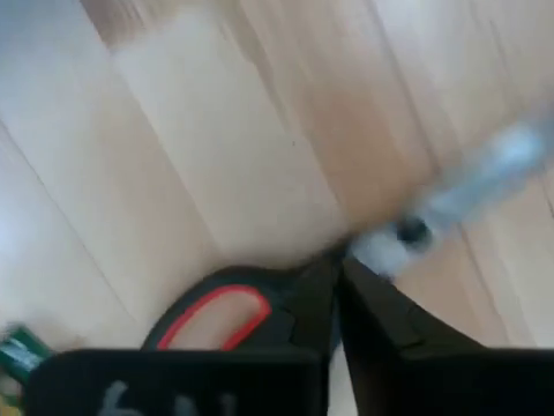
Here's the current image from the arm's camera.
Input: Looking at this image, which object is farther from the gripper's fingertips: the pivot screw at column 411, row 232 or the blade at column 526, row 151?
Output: the blade
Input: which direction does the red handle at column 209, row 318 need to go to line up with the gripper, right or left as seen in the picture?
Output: right
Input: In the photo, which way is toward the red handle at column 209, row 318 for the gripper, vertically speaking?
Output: down
